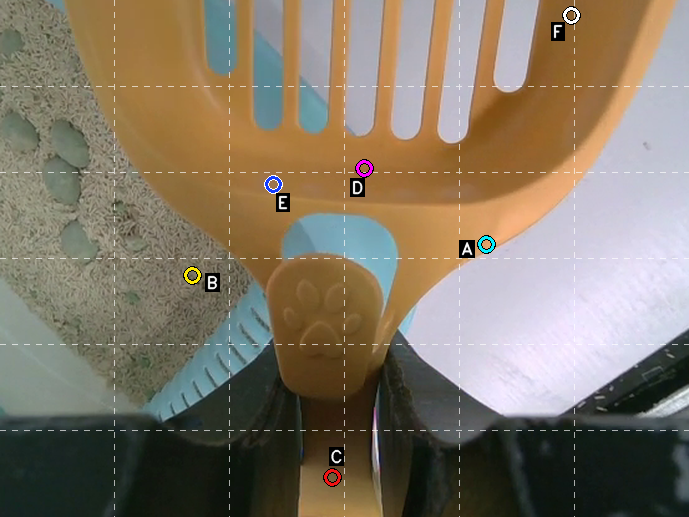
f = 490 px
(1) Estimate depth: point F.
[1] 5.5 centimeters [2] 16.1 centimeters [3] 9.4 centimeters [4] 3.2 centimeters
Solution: 3
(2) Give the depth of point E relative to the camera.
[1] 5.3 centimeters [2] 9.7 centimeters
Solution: 2
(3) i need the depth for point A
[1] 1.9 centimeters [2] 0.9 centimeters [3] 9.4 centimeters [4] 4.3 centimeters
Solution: 3
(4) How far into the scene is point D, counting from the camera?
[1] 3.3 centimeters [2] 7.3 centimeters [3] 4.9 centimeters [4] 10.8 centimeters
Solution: 4
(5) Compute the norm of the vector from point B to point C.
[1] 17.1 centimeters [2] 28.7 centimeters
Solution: 2
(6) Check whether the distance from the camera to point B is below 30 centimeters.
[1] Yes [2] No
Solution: 2
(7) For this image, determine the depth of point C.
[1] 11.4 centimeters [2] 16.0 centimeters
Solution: 1
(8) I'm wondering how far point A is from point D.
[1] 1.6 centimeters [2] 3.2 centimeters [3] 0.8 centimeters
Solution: 2
